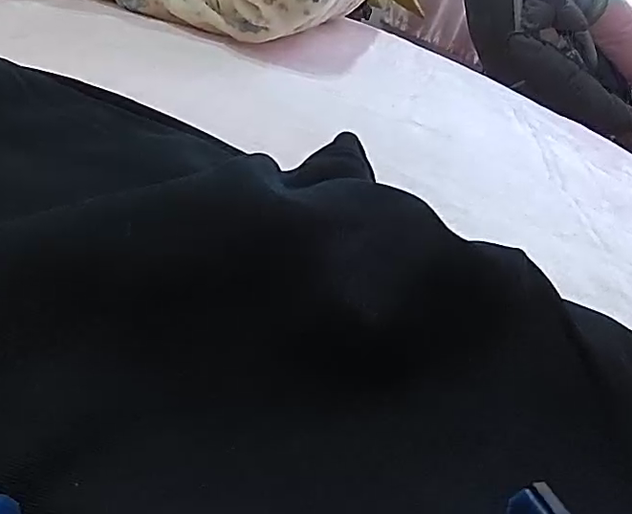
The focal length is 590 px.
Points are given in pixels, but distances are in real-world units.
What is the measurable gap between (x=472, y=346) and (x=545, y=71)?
156.5 cm

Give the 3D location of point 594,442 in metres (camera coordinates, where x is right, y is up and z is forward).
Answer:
(0.112, -0.070, 0.207)

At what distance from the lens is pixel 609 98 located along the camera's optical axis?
61.18 inches

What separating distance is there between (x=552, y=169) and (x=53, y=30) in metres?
0.580

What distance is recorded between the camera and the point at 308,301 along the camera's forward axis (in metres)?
0.182

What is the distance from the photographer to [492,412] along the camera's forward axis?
196 millimetres

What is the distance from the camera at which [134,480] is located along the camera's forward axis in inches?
4.90

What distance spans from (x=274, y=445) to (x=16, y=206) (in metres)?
0.125

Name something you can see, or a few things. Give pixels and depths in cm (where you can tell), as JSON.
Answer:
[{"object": "pink bed", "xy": [604, 184]}, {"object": "black pants", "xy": [117, 318], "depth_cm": 15.4}]

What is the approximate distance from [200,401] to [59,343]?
41 mm

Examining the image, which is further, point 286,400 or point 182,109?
point 182,109

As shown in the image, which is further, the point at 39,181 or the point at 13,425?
the point at 39,181

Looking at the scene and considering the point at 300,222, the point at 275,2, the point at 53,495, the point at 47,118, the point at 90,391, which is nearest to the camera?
the point at 53,495

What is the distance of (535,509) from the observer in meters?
0.097

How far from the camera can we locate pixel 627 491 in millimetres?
195

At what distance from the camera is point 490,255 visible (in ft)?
0.803

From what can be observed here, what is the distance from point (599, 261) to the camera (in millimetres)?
465

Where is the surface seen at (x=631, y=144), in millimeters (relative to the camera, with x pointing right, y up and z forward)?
(1029, 392, 1703)
